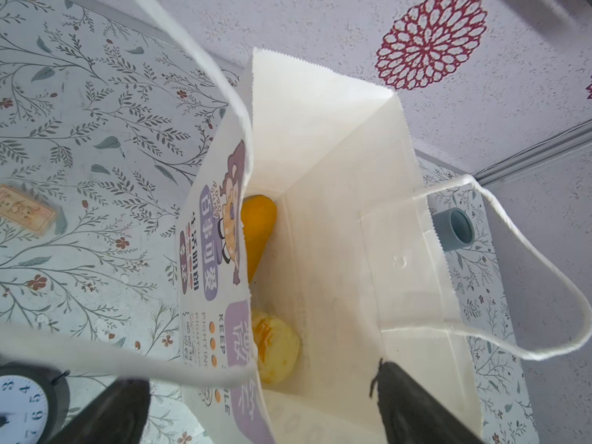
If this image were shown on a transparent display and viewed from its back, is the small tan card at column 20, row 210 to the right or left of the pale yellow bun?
right
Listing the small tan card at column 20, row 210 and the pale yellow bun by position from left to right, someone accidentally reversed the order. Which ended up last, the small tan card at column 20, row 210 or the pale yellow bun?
the small tan card
